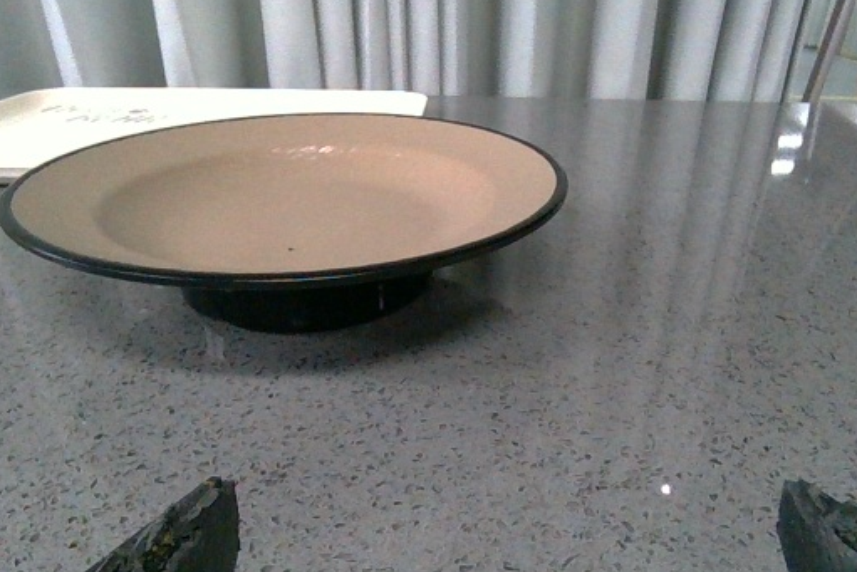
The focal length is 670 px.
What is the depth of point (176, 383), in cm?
22.8
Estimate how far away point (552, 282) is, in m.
0.300
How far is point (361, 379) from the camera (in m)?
0.231
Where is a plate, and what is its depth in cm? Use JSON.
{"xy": [282, 192], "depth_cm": 34.0}
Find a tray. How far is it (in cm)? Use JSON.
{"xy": [4, 131], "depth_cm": 54.9}
